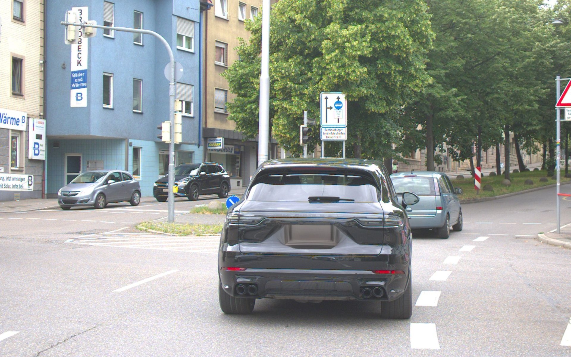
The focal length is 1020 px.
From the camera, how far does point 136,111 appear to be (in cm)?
4850

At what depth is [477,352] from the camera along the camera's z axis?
870cm

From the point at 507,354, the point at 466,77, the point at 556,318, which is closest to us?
the point at 507,354

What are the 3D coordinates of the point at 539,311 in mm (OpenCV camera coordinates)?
(2914, 1548, 11615)

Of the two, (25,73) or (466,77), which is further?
(25,73)

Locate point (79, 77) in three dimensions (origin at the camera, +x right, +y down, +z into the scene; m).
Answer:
(-9.23, -4.37, 46.14)

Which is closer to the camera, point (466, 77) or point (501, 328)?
point (501, 328)

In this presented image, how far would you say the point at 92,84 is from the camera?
46.0 metres

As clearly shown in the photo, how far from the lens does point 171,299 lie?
1217 centimetres

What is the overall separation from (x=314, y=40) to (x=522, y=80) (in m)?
16.2

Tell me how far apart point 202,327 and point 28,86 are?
3650 cm

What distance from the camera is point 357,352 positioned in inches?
348

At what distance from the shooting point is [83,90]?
46054 millimetres

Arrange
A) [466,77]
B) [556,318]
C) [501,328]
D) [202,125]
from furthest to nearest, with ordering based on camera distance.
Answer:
1. [202,125]
2. [466,77]
3. [556,318]
4. [501,328]

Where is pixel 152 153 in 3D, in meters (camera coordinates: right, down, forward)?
(-6.38, -1.04, 49.73)

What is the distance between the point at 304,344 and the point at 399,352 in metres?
0.85

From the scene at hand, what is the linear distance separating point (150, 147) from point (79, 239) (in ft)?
87.1

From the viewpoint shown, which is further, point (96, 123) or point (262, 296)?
point (96, 123)

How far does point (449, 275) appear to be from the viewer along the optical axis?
15946mm

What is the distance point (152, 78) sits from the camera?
49739 mm

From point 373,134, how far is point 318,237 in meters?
27.5

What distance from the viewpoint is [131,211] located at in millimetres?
36523

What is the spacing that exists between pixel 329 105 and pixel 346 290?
969 inches
